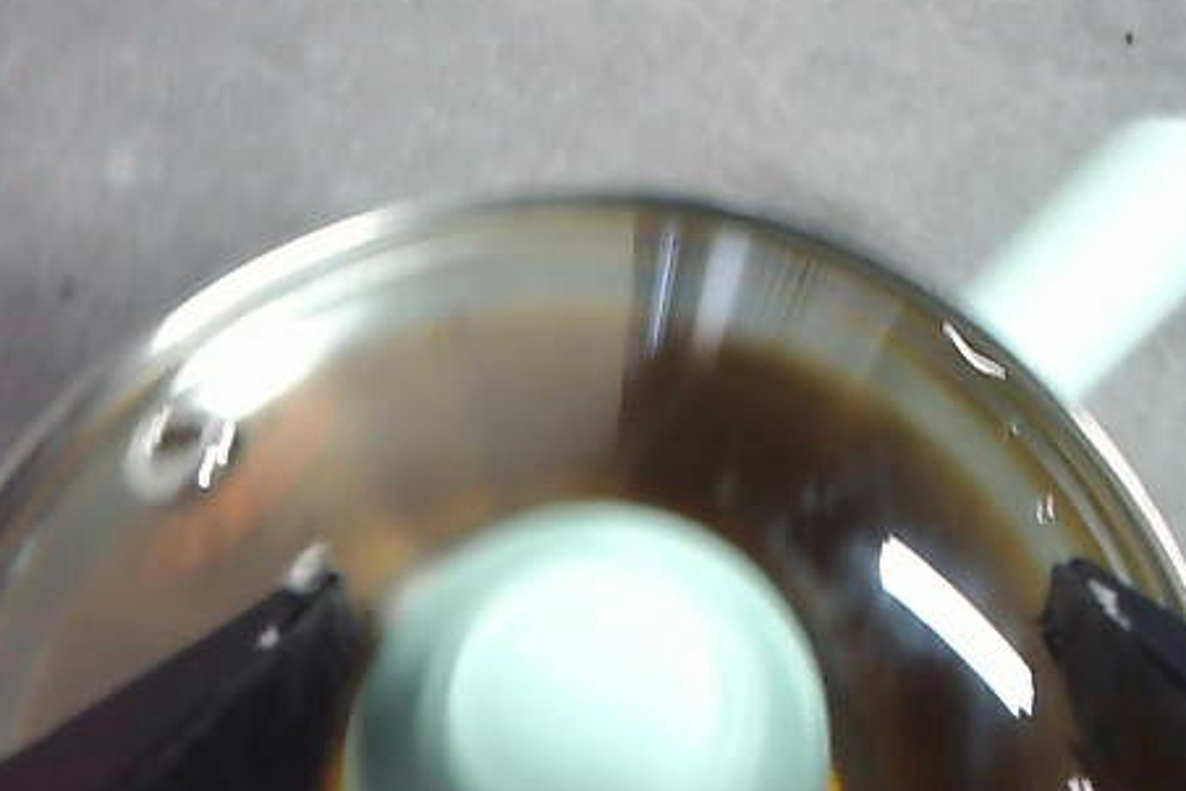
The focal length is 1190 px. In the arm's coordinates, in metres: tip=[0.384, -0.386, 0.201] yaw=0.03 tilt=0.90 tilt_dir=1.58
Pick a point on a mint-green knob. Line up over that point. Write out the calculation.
Mint-green knob: pixel (590, 724)
Spot straight below the gripper: (710, 603)
Error right in the picture ≈ -0.010 m
Error up in the picture ≈ -0.014 m
Picture right, in the arm's axes = (cos(yaw), sin(yaw)) = (cos(0.03), sin(0.03)) = (1.000, 0.030)
Picture up, in the arm's axes = (-sin(yaw), cos(yaw)) = (-0.030, 1.000)
Move = error right · picture right + error up · picture up = -0.010 · (1.000, 0.030) + (-0.014) · (-0.030, 1.000) = (-0.010, -0.014) m
New position = tip + move = (0.384, -0.386) + (-0.010, -0.014) = (0.374, -0.400) m
Length of the move = √((-0.010)² + (-0.014)²) = 0.017 m
Lined up before the move (within 0.02 m)? 0.017 < 0.02, so yes
